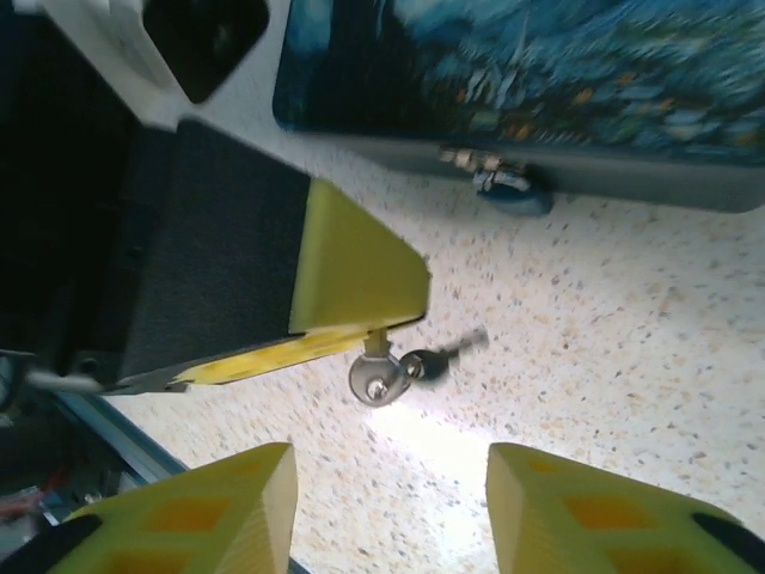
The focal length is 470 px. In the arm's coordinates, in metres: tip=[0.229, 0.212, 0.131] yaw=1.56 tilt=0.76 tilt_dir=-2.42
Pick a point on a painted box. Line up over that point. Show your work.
Painted box: at (574, 60)
Spot straight below the gripper: (549, 391)
Offset right in the image ~ 0.030 m
Offset up in the image ~ 0.097 m
Image right, in the arm's axes = (cos(yaw), sin(yaw)) = (cos(1.56), sin(1.56)) = (0.011, 1.000)
Image up, in the arm's axes = (-sin(yaw), cos(yaw)) = (-1.000, 0.011)
Move = offset right * image right + offset up * image up = 0.030 * (0.011, 1.000) + 0.097 * (-1.000, 0.011) = (-0.097, 0.031) m
New position = tip + move = (0.229, 0.212) + (-0.097, 0.031) = (0.132, 0.243) m
Distance to move = sqrt((-0.097)**2 + 0.031**2) = 0.102 m
Already lined up (within 0.02 m)? 0.102 >= 0.02, so no
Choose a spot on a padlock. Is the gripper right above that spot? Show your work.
Padlock: at (512, 191)
Spot straight below the gripper: (549, 391)
Offset right in the image ~ -0.004 m
Offset up in the image ~ 0.079 m
Image right, in the arm's axes = (cos(yaw), sin(yaw)) = (cos(1.56), sin(1.56)) = (0.011, 1.000)
Image up, in the arm's axes = (-sin(yaw), cos(yaw)) = (-1.000, 0.011)
Move = offset right * image right + offset up * image up = -0.004 * (0.011, 1.000) + 0.079 * (-1.000, 0.011) = (-0.079, -0.003) m
New position = tip + move = (0.229, 0.212) + (-0.079, -0.003) = (0.150, 0.209) m
Distance to move = sqrt((-0.079)**2 + (-0.003)**2) = 0.079 m
Lined up (within 0.02 m)? 0.079 >= 0.02, so no
